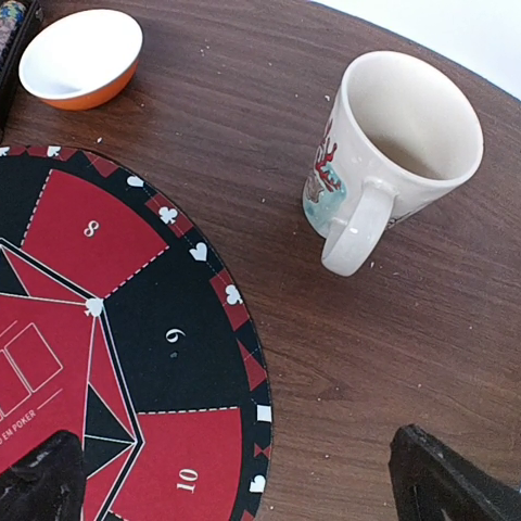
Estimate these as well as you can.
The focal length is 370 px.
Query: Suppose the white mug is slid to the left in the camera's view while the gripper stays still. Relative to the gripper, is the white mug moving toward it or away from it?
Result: toward it
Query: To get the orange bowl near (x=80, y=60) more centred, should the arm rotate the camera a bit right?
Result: no
